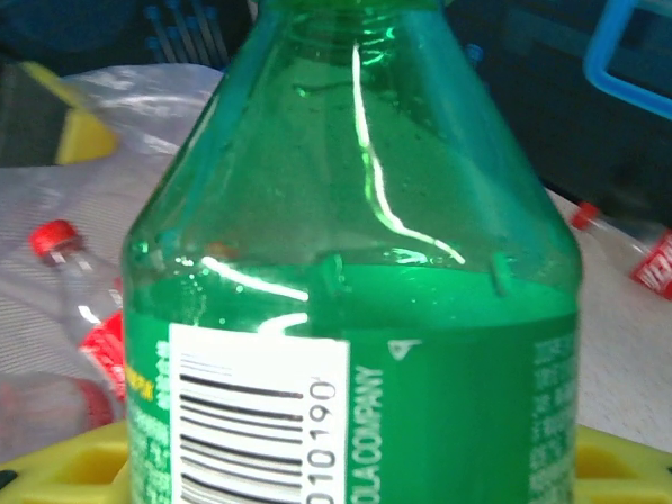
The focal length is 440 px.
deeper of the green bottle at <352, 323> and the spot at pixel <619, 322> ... spot at pixel <619, 322>
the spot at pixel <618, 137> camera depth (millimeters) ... 461
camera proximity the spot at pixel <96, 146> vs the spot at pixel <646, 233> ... spot at pixel <96, 146>
